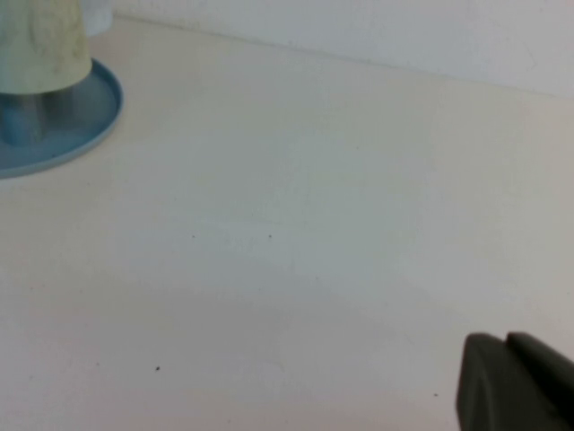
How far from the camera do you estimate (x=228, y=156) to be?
0.398m

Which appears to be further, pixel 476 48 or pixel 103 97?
pixel 476 48

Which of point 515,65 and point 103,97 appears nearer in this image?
point 103,97

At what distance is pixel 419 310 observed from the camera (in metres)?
0.319

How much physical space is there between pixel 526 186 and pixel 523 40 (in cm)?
16.4

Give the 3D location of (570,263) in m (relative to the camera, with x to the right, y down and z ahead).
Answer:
(0.192, 0.024, 0.368)

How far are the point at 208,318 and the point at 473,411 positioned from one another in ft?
0.656

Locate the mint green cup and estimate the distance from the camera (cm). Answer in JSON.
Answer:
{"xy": [40, 40], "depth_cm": 30.2}

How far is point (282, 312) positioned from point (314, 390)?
0.049 m

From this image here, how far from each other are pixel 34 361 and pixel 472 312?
9.37 inches

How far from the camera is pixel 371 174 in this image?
1.341 ft

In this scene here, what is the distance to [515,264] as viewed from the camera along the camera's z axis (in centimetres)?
36.0

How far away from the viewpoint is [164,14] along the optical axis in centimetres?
53.2

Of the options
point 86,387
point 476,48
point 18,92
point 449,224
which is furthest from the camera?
point 476,48

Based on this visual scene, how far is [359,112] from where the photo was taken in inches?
18.57

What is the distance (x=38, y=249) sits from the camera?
0.309m

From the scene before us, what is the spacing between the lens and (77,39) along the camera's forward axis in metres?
0.321

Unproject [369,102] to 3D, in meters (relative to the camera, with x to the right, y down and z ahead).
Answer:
(0.075, -0.111, 0.485)
